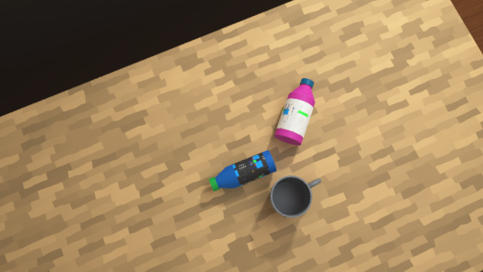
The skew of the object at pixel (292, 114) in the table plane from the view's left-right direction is 70 degrees.
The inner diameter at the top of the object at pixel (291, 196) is 7.7 cm.
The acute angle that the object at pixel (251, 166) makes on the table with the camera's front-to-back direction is 71 degrees.
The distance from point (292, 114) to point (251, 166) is 14.3 cm.
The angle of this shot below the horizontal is 79 degrees.
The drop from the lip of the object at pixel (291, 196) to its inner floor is 7.3 cm.
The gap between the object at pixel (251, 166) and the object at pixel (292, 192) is 2.0 cm.
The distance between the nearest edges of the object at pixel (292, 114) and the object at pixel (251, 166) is 3.5 cm.
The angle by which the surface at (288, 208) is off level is 0 degrees.
